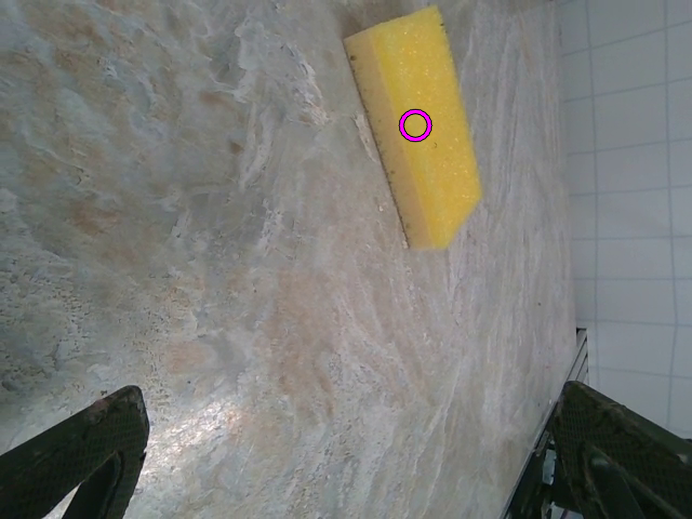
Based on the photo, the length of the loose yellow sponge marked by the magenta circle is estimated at 4.4 inches.
